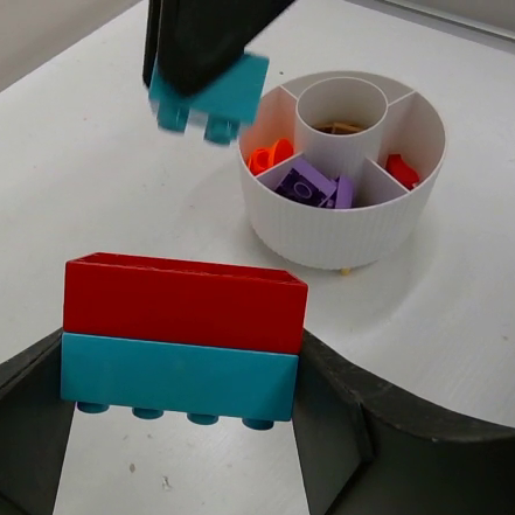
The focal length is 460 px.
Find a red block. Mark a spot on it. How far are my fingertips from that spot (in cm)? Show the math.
Where the fingertips would meet: at (180, 336), depth ≈ 14.9 cm
Red block: at (165, 300), depth ≈ 12.1 cm
Ahead = object depth - fingertip depth = 12.1 - 14.9 = -2.8 cm
Right of the fingertips ≈ -0.3 cm
Down from the fingertips ≈ -1.3 cm
Total distance = √(ahead² + right² + down²) = √((-2.8)² + (-0.3)² + (-1.3)²) = 3.1 cm
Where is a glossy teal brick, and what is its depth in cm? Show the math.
Location: (209, 382)
Edges: (62, 371), (293, 393)
Size in pixels = √((293 - 62)² + (393 - 371)²) = 232 px
True size ≈ 6.3 cm
Distance = focal length × true size / size in pixels = 460 × 6.3 / 232 = 12.5 cm
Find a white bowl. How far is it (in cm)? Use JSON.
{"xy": [320, 238], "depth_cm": 32.6}
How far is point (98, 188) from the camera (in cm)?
47.6
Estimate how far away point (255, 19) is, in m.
0.12
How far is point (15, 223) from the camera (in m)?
0.47
